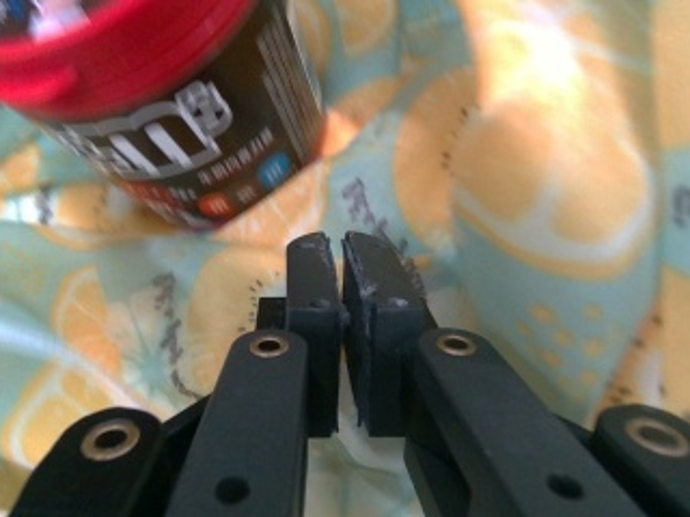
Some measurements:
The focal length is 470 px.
The 3D distance between the surface at (111, 257) and the surface at (195, 375) comes to 5 cm.
Along the camera's viewing axis, the surface at (436, 67) is 12 cm out.
Seen from the camera, the surface at (111, 257) lies at a depth of 13 cm.
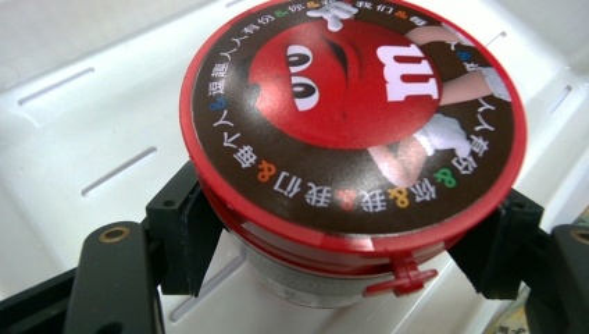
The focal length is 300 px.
The 3D distance between the surface at (246, 295) and the tray at pixel (84, 125) comes to 11 cm.
Along the camera's viewing axis, the surface at (202, 32) is 17 cm out.
Seen from the camera, the tray at pixel (84, 125) lies at a depth of 14 cm.
